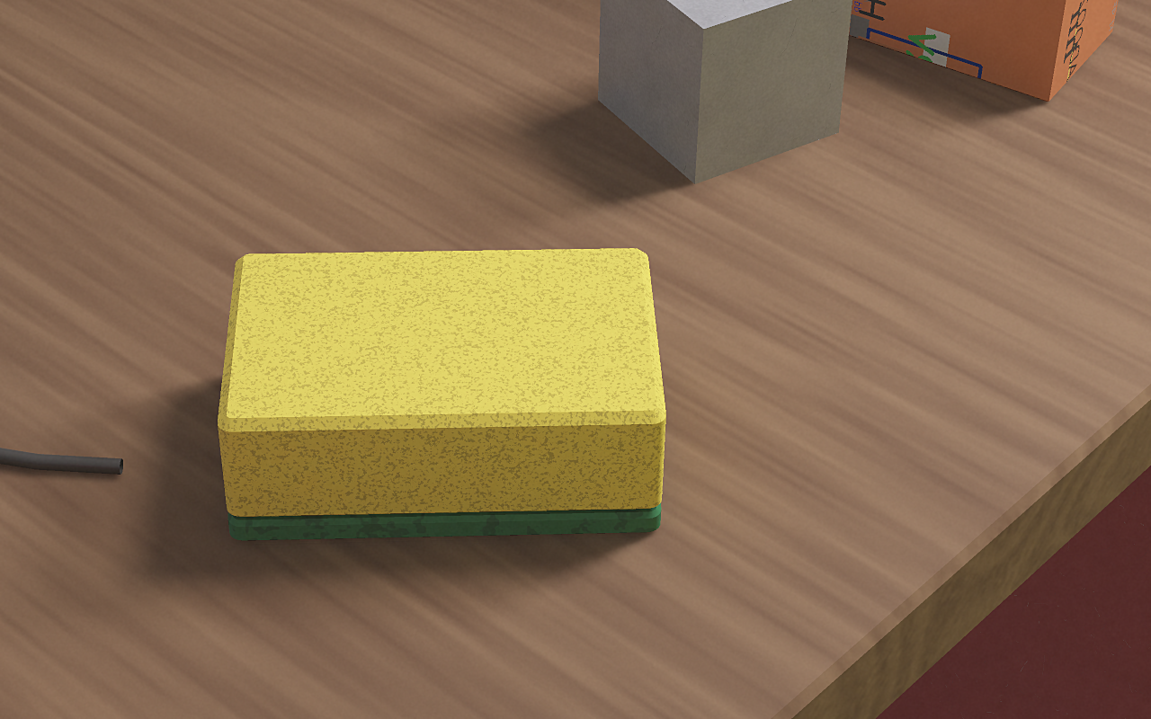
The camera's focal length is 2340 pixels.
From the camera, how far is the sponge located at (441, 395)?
approximately 484mm
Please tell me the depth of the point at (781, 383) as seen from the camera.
approximately 541mm
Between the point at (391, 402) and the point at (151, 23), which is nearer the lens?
the point at (391, 402)
